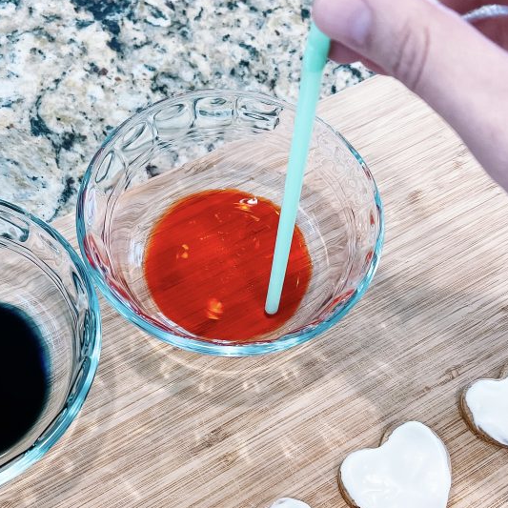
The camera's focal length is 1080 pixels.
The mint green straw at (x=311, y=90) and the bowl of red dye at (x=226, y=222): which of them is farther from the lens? the bowl of red dye
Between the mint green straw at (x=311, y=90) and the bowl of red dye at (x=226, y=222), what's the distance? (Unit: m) about 0.104 m
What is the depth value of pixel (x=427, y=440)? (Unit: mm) about 414 mm
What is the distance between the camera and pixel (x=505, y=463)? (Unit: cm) about 41.9 cm
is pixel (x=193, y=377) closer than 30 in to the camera yes
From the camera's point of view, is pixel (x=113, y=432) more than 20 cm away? yes
